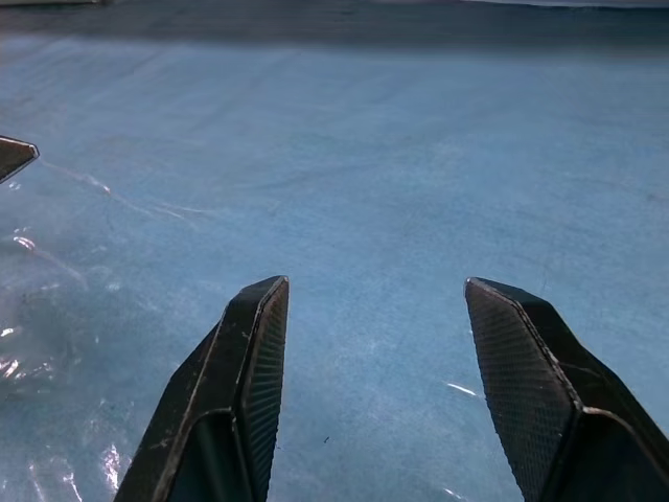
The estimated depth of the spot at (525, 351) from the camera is 7 cm.
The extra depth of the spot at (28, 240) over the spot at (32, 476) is 12 cm.
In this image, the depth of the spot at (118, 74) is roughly 51 cm.
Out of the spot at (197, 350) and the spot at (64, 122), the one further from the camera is the spot at (64, 122).
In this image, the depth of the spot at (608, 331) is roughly 16 cm.
